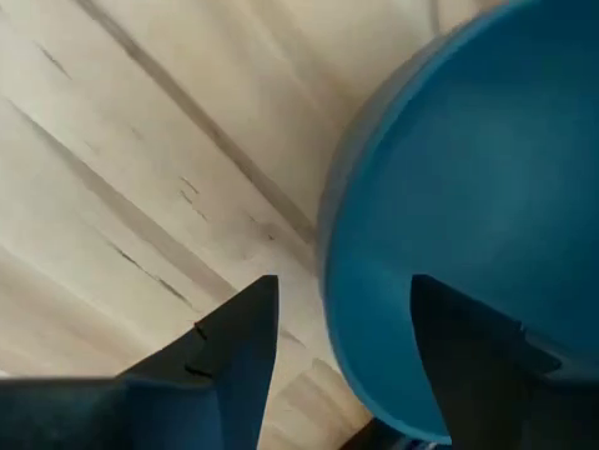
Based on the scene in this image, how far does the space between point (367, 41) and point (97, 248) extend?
13.8 centimetres

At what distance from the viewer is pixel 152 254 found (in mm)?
173

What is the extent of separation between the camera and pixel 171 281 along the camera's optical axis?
0.586 ft

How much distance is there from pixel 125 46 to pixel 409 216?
133 mm

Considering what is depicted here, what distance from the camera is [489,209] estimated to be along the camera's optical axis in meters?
0.191

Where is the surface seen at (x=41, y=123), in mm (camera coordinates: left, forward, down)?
(92, 148, -37)

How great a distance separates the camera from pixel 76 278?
0.168 metres

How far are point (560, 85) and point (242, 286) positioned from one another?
0.516ft

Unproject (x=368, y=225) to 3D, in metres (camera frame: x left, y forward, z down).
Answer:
(-0.031, 0.180, 0.000)

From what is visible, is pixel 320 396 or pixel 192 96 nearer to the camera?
pixel 192 96

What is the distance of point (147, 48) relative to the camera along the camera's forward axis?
0.486 ft

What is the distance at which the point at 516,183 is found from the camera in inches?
7.29

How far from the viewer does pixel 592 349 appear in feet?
0.568

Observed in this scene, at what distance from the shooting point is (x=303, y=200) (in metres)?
0.182

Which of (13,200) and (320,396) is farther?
(320,396)

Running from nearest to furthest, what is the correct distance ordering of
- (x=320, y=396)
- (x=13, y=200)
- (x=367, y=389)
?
(x=367, y=389)
(x=13, y=200)
(x=320, y=396)

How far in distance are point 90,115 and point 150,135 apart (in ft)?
0.070
